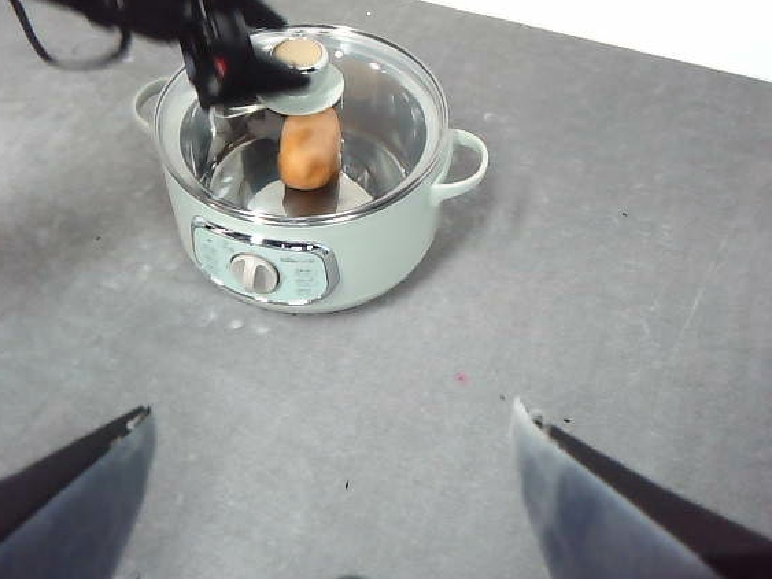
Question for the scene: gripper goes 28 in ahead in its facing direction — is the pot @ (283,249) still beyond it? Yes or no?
no

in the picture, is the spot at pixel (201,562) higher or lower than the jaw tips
lower

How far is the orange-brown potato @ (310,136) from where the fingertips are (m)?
approx. 0.437 m

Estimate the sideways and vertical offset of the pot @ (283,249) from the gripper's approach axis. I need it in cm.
4.5 cm left, 5.5 cm down

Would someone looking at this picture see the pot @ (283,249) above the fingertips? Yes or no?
yes

